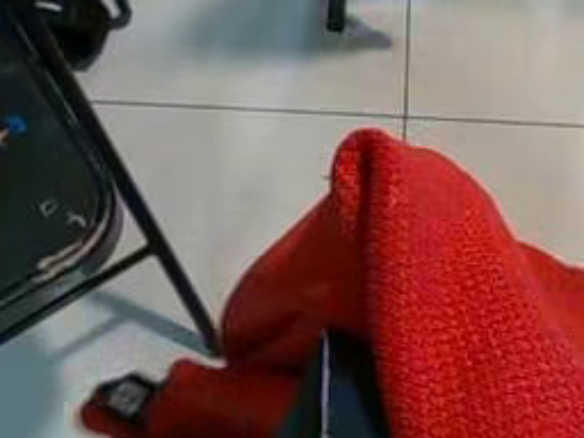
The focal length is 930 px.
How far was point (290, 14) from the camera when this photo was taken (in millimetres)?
1286

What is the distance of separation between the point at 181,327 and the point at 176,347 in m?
0.026

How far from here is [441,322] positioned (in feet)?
0.264

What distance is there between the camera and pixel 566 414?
2.91 inches

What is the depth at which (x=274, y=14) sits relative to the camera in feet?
4.217

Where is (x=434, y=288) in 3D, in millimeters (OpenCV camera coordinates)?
(13, 6, 83)

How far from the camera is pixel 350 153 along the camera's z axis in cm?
10.3

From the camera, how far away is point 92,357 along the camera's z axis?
1.085 m

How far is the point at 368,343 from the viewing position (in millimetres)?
84

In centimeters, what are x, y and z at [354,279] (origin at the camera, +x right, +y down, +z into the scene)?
(0.6, 0.6, 9.0)

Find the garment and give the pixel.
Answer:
[548, 377]

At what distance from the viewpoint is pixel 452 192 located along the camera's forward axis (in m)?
0.094
